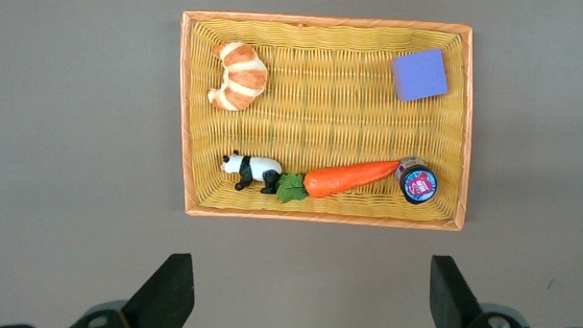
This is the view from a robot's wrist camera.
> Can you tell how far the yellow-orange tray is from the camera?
About 616 mm
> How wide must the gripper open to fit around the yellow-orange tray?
About 280 mm
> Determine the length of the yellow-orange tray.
About 400 mm
